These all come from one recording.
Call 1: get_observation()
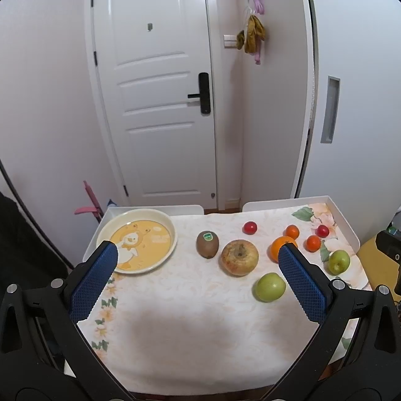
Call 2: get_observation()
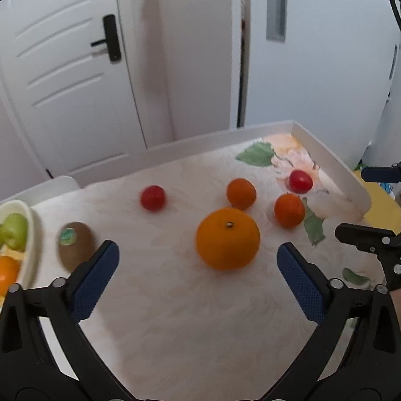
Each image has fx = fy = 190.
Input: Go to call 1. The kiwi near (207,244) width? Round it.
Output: 2 inches.
